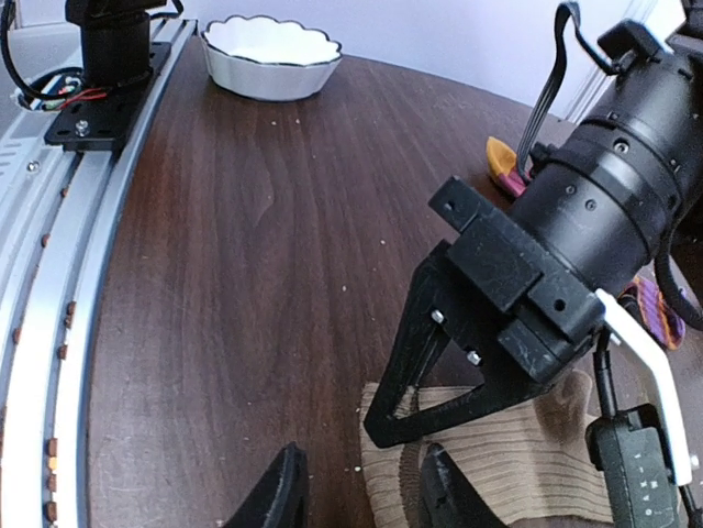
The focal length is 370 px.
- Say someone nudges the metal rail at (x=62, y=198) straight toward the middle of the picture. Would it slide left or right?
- right
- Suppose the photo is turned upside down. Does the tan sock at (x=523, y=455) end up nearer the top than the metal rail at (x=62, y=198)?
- yes
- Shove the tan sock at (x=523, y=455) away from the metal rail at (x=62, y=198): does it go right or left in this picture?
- right
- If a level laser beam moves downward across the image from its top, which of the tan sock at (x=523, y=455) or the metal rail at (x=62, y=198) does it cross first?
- the metal rail
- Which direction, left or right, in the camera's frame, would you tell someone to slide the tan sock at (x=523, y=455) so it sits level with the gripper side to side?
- left
